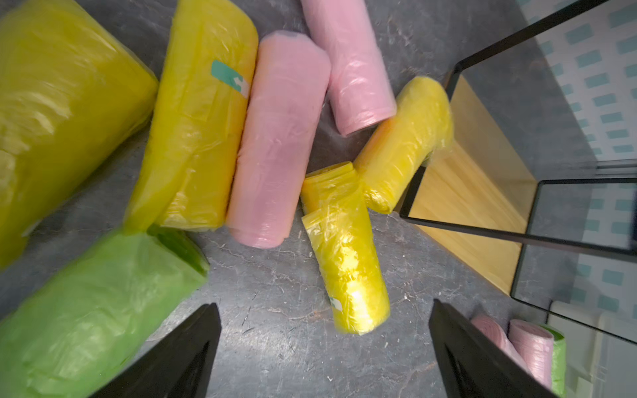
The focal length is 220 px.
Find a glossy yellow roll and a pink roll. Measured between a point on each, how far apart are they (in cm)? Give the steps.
Glossy yellow roll: pixel (419, 130), depth ≈ 21.1 cm
Pink roll: pixel (290, 80), depth ≈ 15.7 cm
Difference in the image plane ≈ 11.6 cm
Depth difference = 21.1 − 15.7 = 5.4 cm
Total distance = √(difference in the image plane² + depth difference²) = √(11.6² + 5.4²) = 12.8 cm
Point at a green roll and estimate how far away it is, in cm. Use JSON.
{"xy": [78, 329], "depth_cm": 10.5}
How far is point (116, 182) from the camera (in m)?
0.146
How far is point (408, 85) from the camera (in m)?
0.233
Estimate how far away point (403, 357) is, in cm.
27.2
